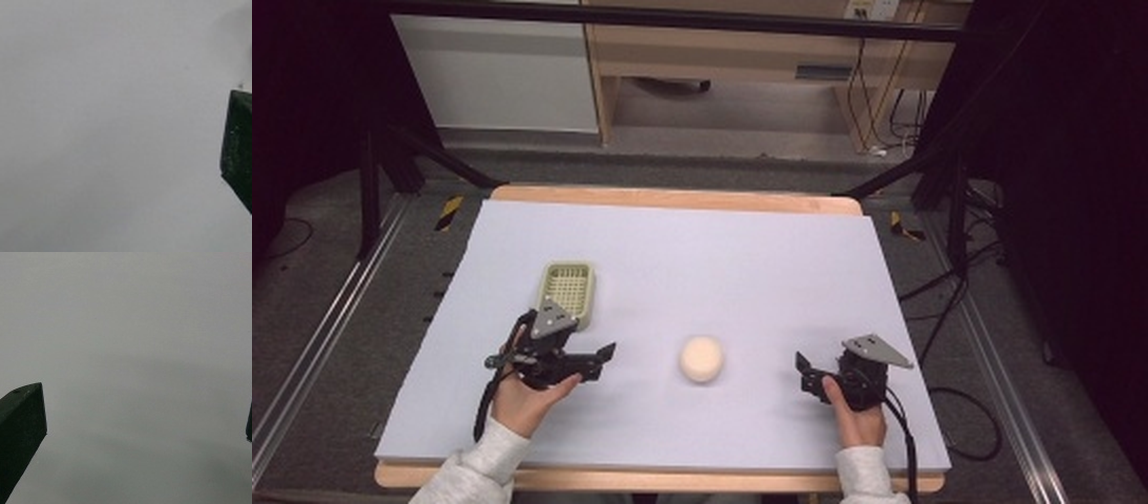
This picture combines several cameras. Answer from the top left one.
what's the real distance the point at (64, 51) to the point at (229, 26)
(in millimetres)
Roughly 98 mm in a straight line.
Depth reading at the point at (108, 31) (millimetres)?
Looks like 217 mm.
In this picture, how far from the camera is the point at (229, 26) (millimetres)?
I'd estimate 236 mm.
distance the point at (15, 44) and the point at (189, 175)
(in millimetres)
Straight line: 110 mm.
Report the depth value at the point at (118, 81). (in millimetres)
It's 200 mm away.
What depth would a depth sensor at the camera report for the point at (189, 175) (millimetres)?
Its depth is about 181 mm.
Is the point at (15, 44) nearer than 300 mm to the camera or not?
yes
